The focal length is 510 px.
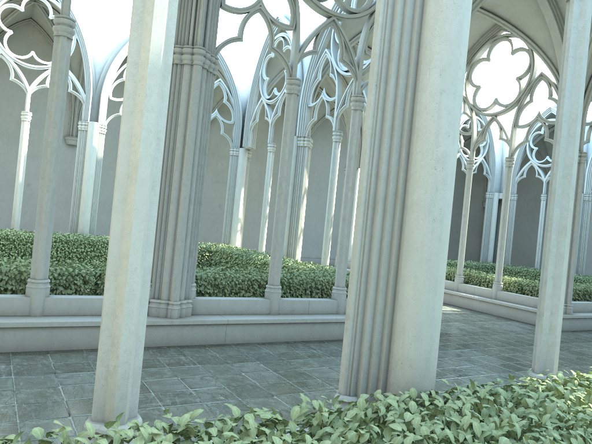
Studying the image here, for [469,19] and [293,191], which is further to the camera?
[293,191]

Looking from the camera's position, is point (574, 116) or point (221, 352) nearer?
point (574, 116)

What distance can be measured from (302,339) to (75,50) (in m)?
14.1

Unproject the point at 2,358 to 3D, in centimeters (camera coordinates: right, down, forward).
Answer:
(-324, 151, 565)

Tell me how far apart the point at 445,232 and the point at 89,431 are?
6.84ft

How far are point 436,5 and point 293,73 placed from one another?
17.4 feet

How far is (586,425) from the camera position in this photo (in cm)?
299

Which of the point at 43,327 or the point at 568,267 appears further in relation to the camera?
the point at 568,267

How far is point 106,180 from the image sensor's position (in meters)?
18.7

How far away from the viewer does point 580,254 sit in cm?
2000

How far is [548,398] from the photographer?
311 cm

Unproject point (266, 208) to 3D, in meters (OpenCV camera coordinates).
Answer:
(-0.87, -0.38, 14.91)

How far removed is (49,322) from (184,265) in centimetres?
182

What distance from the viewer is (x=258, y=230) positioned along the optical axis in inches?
864

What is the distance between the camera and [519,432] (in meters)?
2.37

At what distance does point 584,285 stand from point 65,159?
663 inches

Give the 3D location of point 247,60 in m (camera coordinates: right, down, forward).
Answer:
(-1.72, -5.73, 18.25)

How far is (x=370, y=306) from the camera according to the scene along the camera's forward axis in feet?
10.0

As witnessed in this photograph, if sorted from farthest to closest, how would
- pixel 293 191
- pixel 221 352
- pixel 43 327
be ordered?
pixel 293 191 > pixel 221 352 > pixel 43 327

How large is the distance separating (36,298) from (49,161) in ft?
5.51

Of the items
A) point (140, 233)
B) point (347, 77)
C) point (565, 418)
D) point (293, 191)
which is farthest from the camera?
point (347, 77)

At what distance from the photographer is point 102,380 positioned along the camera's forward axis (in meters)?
2.36

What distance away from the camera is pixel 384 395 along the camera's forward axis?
110 inches
